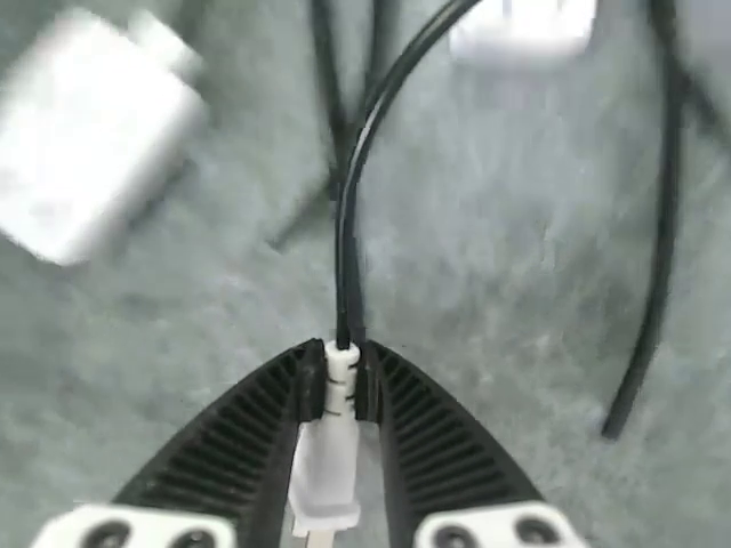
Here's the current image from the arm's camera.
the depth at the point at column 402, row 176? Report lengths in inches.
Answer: The depth is 5.4 in.
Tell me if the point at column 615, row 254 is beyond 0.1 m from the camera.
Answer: Yes
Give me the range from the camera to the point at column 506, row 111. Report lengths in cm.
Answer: It's 13.1 cm away.
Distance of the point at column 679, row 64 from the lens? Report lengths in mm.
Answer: 133 mm from the camera.
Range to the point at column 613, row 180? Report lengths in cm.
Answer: I'd say 13.6 cm.
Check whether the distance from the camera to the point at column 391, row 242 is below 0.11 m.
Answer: No
